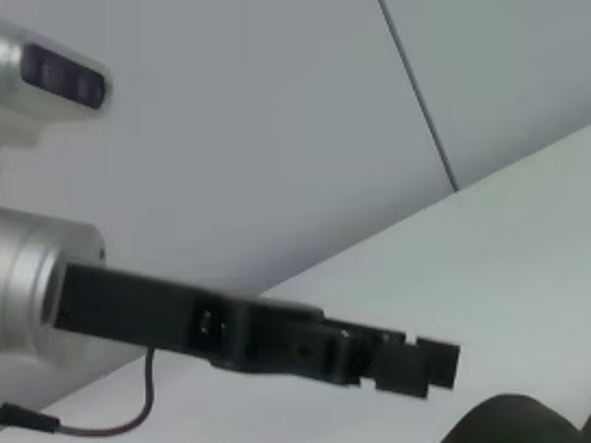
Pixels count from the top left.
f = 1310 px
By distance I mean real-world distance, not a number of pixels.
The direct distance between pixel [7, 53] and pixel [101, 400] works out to 38.6 cm.
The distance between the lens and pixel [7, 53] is 48.4 cm.
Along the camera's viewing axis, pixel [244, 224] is 87.5 cm out.
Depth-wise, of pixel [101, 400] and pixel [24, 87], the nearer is pixel [24, 87].
